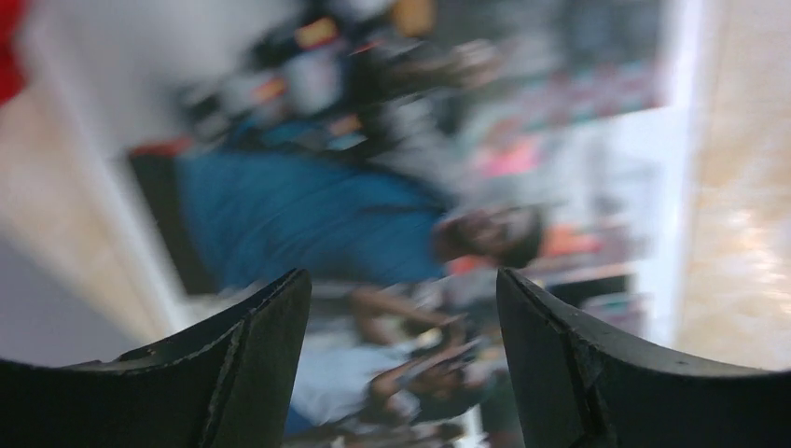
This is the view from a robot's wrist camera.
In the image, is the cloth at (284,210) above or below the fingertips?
above
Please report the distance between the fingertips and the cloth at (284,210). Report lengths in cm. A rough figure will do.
10 cm
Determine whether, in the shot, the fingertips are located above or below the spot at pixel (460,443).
above
